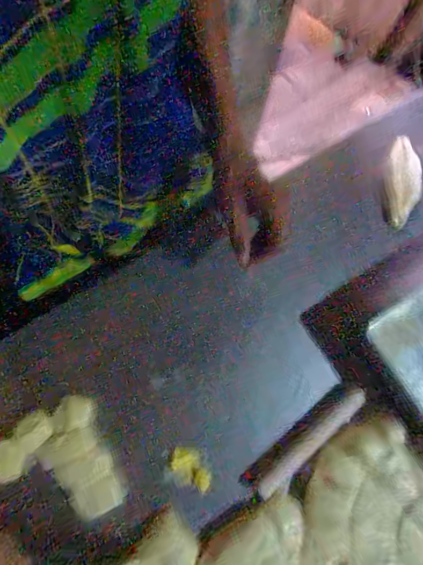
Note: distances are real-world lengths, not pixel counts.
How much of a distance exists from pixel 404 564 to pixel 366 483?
3.53 inches

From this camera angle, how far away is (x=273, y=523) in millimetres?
416

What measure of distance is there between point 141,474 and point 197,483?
6.8 cm

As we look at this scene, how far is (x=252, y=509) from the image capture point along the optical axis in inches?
16.67

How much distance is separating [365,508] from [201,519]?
0.607 ft

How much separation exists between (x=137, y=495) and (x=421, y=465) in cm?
33.1

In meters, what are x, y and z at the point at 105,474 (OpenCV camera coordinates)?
(-0.130, 0.226, 0.422)

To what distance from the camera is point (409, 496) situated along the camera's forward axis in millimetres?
433

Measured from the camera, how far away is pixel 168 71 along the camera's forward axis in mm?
360

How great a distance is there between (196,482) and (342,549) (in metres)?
0.172

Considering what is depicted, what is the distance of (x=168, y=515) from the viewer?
1.380ft

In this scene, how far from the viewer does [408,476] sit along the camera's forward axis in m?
0.438

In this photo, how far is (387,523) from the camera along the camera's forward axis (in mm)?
425

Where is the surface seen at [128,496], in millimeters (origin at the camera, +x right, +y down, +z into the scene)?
(-101, 248, 420)

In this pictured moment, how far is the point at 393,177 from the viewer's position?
535 millimetres

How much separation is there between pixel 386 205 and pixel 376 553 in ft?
1.421

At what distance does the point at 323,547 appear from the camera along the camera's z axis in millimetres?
415

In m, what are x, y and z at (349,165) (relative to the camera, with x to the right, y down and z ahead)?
(0.213, -0.188, 0.571)
